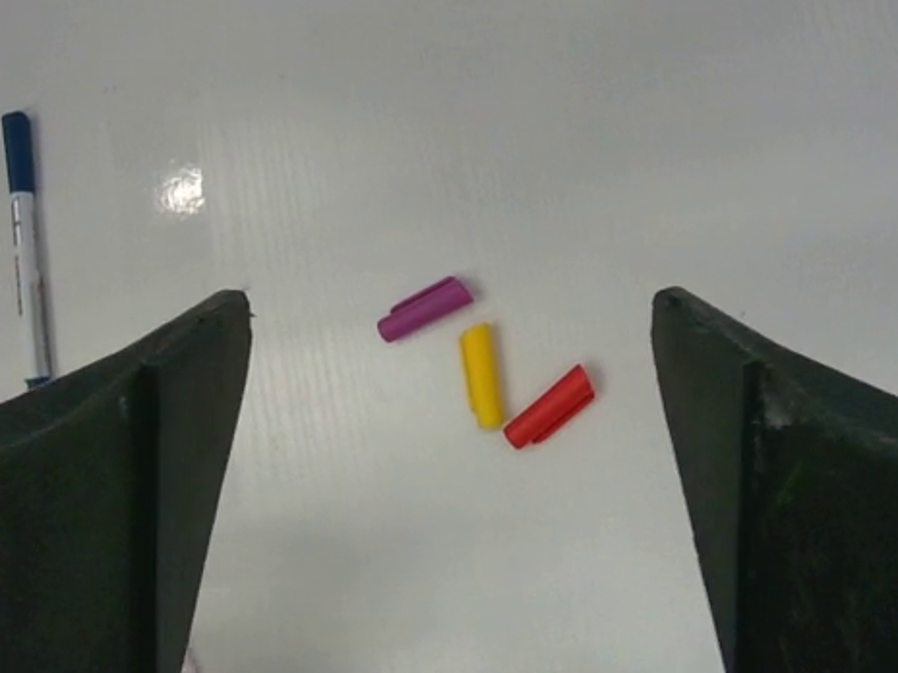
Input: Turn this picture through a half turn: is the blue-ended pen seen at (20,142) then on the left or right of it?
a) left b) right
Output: b) right
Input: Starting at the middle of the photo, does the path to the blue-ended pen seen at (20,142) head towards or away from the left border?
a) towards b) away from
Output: a) towards
